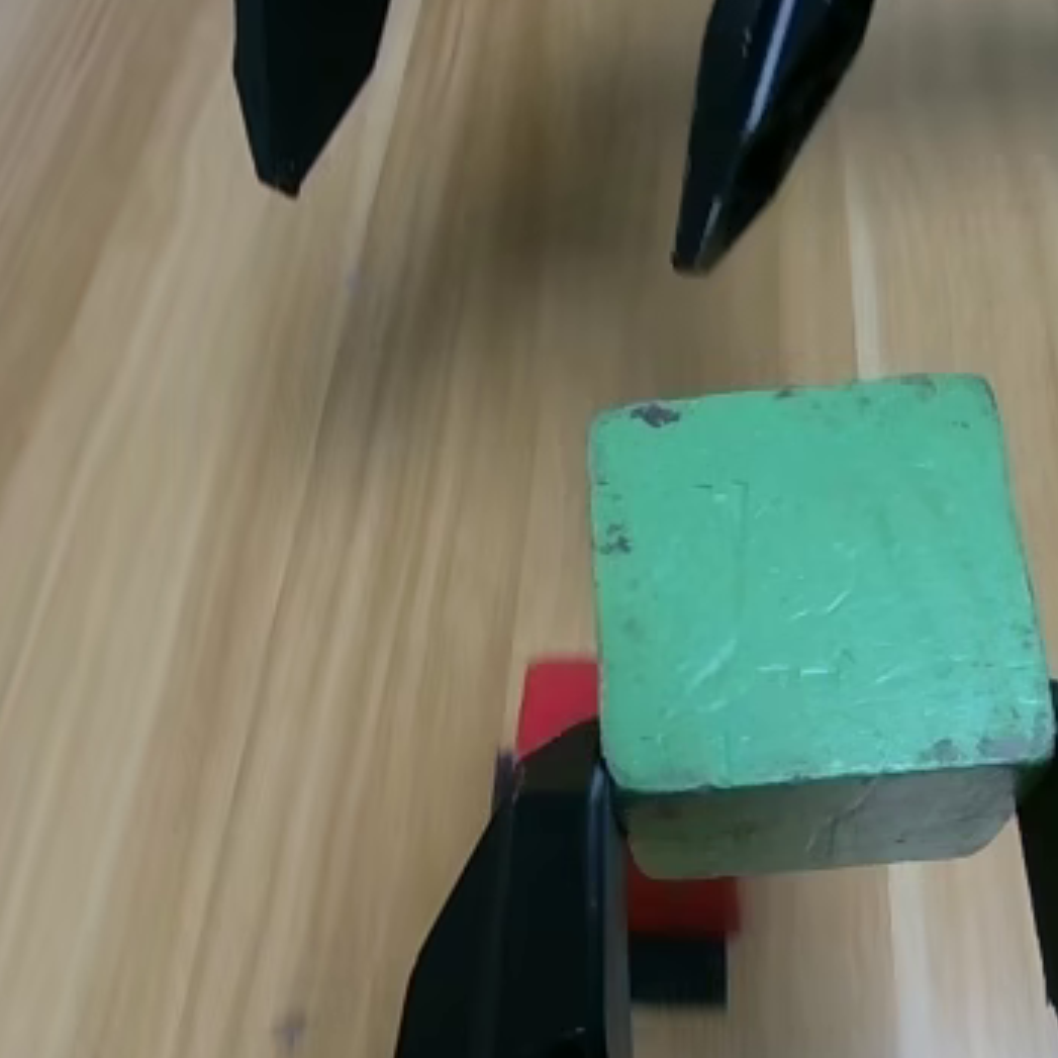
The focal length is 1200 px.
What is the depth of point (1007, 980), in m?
0.230
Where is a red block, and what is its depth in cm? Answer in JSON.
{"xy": [559, 686], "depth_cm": 22.1}
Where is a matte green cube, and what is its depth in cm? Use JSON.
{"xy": [823, 665], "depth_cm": 11.4}
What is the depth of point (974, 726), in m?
0.111
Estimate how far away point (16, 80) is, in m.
0.381
